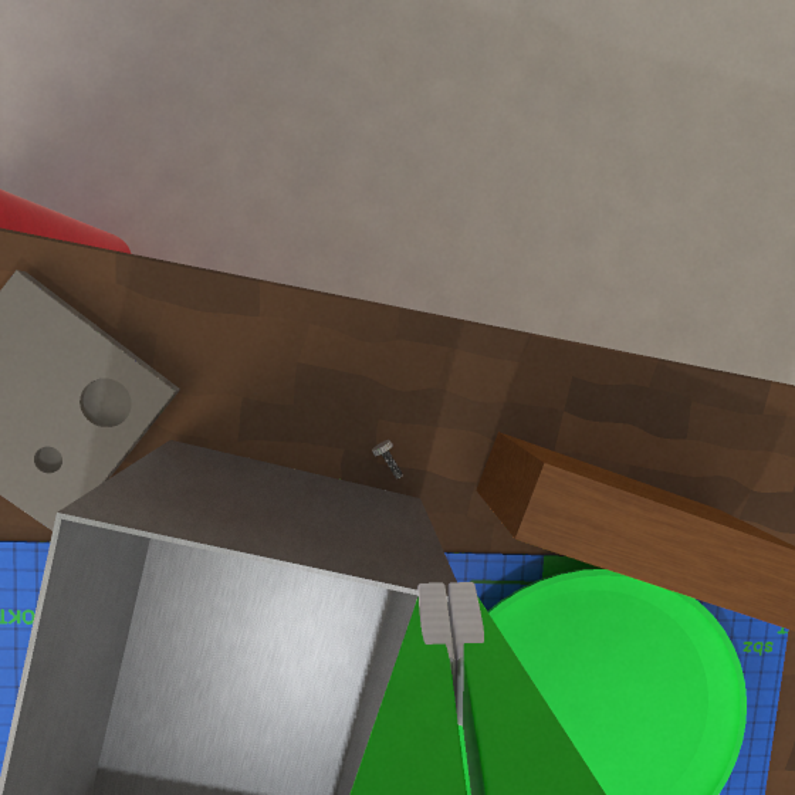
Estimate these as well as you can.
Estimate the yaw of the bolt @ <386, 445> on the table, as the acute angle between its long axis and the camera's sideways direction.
60 deg.

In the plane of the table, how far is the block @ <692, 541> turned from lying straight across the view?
20 deg.

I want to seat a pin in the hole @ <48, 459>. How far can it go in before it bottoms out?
0.7 centimeters.

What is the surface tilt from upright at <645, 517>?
90 deg.

